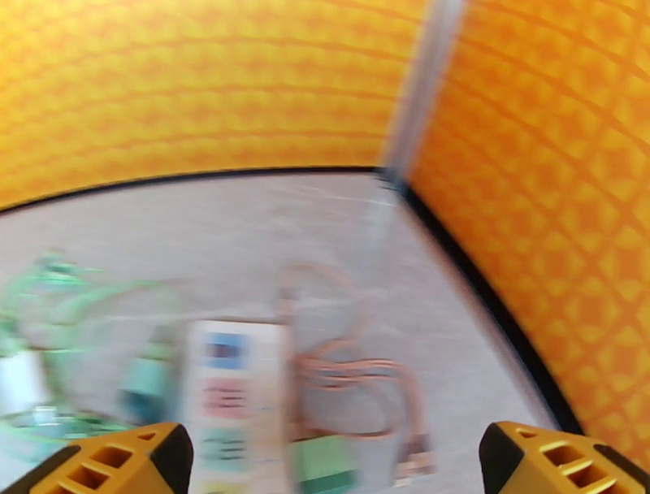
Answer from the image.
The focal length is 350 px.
the teal plug at (x=146, y=387) distance (gripper tips) = 19.4 centimeters.
the socket strip at (x=231, y=391) vs the green plug at (x=325, y=464) gripper proximity = The green plug.
